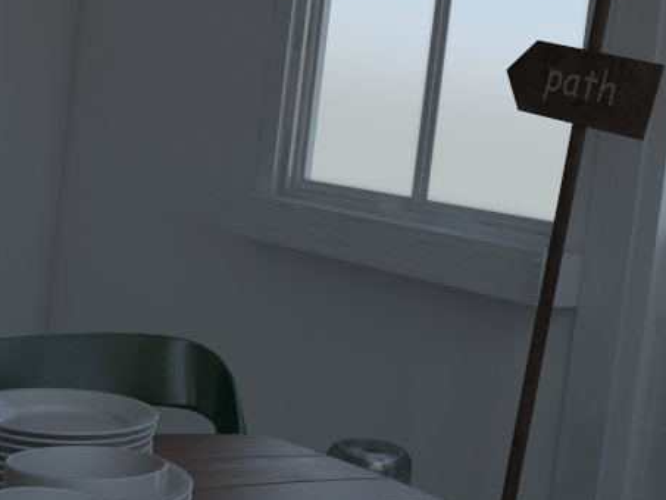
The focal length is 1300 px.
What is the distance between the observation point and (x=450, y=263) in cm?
339

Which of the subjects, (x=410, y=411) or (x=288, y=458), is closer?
(x=288, y=458)

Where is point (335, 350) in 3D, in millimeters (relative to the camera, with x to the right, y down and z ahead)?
(11, 309, 4031)

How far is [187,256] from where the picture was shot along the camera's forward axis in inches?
186

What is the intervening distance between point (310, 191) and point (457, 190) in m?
0.67

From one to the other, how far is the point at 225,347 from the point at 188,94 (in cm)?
94

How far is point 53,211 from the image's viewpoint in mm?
5534

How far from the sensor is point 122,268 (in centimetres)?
509

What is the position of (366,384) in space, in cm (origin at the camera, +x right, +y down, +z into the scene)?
(10, 40, 391)

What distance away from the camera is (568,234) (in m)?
3.27

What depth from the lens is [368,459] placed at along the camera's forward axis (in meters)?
3.04

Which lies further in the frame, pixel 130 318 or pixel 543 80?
pixel 130 318

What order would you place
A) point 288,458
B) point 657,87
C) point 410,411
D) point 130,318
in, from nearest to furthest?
1. point 288,458
2. point 657,87
3. point 410,411
4. point 130,318

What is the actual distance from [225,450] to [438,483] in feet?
5.27

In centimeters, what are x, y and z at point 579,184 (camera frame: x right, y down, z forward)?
(62, -17, 324)

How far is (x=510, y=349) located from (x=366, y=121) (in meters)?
0.98

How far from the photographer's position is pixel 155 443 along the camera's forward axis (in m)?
2.13

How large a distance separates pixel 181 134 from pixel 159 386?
216 centimetres

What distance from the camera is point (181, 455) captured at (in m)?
2.07

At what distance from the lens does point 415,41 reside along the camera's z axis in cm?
388

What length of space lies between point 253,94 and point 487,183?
1.13 meters

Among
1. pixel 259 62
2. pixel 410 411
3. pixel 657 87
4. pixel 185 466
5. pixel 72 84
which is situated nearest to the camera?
pixel 185 466
